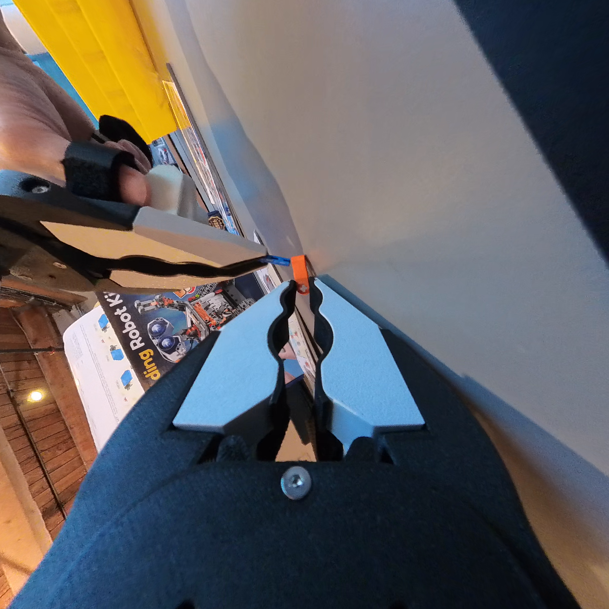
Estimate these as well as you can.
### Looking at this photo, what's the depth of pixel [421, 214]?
Its depth is about 2.5 inches.

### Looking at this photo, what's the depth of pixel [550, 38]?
Its depth is about 1.3 inches.

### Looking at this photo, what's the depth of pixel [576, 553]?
Its depth is about 2.6 inches.

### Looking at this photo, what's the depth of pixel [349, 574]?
Its depth is about 1.6 inches.

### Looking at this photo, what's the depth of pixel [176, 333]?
Its depth is about 15.5 inches.

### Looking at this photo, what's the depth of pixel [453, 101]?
Its depth is about 1.8 inches.

